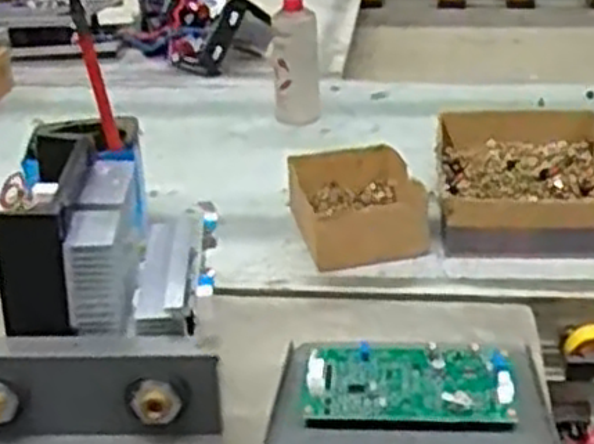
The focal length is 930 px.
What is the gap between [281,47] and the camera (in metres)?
1.030

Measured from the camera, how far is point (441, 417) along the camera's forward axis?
1.923 feet

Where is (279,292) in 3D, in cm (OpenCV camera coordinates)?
(-1.5, 5.7, 76.6)

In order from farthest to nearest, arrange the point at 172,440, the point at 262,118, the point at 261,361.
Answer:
the point at 262,118 > the point at 261,361 > the point at 172,440

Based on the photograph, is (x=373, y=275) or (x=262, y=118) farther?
(x=262, y=118)

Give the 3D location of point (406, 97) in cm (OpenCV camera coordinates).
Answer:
(13.8, -15.7, 116.6)

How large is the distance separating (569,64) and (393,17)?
0.381 meters

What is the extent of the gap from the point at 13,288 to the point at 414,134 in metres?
0.565

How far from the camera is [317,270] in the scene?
0.794m

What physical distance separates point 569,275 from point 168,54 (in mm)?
708

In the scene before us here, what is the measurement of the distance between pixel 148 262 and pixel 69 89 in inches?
23.64

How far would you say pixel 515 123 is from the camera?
0.961m

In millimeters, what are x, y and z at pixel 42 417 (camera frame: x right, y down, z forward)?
(-157, 120, 589)

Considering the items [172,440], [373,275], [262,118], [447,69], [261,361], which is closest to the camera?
[172,440]

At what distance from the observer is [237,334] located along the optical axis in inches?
28.04

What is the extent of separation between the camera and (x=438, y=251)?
80.9 cm

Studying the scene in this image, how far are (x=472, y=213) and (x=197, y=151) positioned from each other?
37.5cm

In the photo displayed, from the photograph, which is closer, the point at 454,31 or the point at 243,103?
the point at 243,103

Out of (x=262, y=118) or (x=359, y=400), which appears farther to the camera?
(x=262, y=118)

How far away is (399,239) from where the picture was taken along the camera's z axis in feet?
2.602

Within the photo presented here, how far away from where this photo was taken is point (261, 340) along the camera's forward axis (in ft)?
2.303

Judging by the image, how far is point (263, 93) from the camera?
3.803 feet

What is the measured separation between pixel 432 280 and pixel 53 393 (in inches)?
12.77
